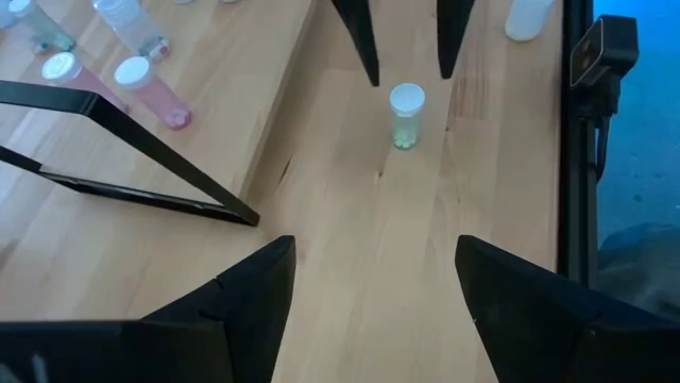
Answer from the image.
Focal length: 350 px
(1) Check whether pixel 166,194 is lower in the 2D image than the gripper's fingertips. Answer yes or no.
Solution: No.
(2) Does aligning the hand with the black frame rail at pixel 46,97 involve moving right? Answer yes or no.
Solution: No.
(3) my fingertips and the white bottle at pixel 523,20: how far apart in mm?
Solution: 324
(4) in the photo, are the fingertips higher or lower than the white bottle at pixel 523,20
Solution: Lower.
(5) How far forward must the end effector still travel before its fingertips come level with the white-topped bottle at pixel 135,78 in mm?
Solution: 164
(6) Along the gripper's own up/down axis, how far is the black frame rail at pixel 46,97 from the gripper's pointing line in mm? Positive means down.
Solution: -45
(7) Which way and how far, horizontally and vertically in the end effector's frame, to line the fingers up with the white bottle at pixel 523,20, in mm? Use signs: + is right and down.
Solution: (159, -100)
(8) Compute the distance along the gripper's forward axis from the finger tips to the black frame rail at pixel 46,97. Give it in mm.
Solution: 55
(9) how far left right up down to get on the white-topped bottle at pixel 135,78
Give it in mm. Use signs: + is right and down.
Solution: (-161, -50)
